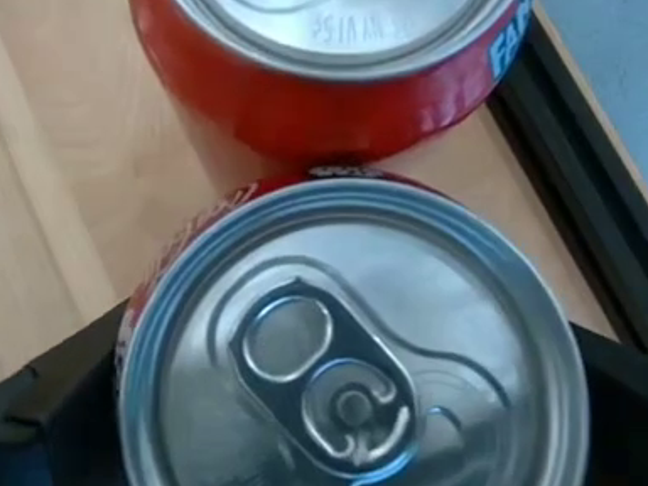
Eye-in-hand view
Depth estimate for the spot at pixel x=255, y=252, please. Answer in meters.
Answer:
0.071 metres.
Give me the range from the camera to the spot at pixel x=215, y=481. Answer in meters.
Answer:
0.068 metres.
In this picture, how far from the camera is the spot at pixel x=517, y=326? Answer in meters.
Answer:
0.073 metres.
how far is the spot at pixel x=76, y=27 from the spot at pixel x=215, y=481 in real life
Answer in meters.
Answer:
0.179 metres.
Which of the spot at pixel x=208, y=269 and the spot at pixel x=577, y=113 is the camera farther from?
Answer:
The spot at pixel x=577, y=113.
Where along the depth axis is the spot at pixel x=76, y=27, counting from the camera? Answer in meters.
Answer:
0.189 metres.
